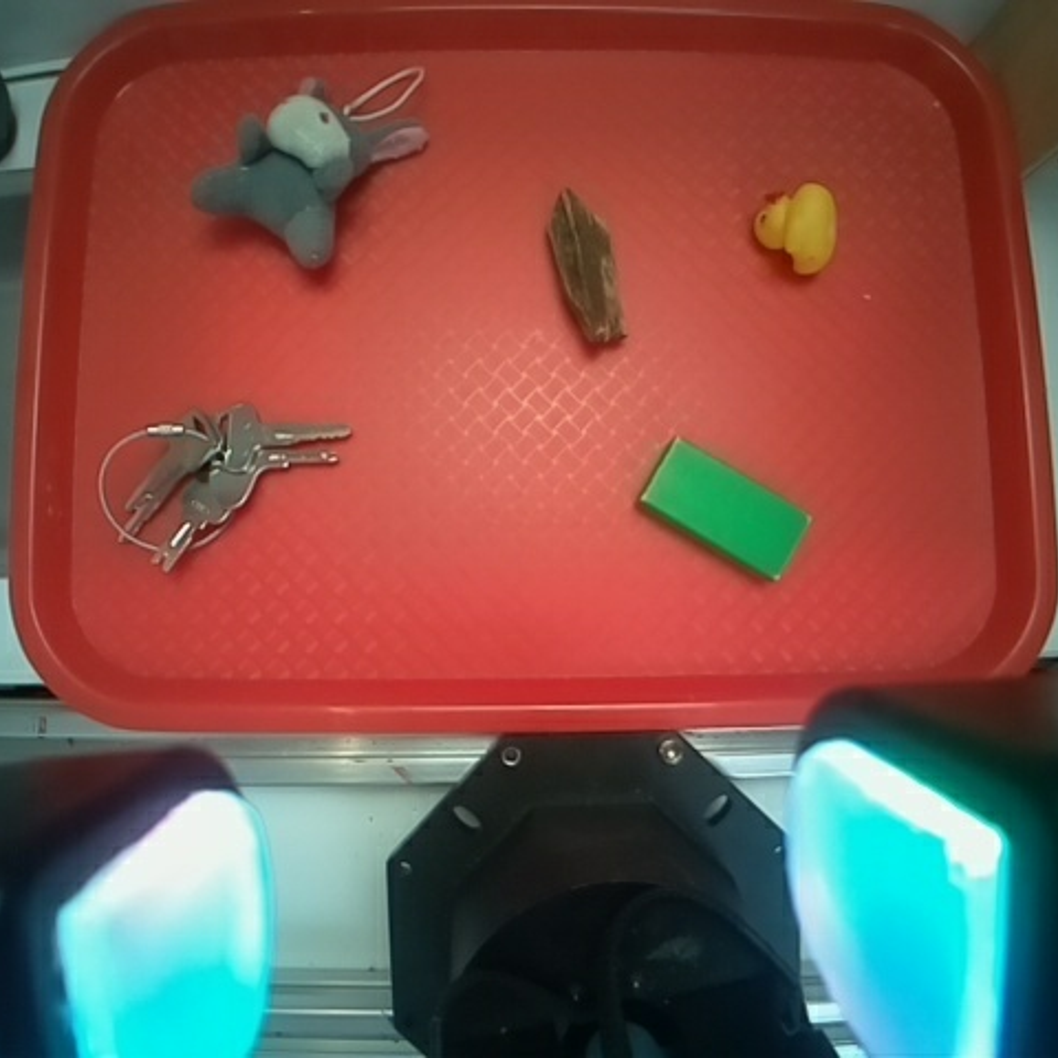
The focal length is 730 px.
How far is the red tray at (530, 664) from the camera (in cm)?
29.3
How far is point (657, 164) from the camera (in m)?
0.299
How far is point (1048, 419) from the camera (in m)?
0.280
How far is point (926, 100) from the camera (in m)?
0.305
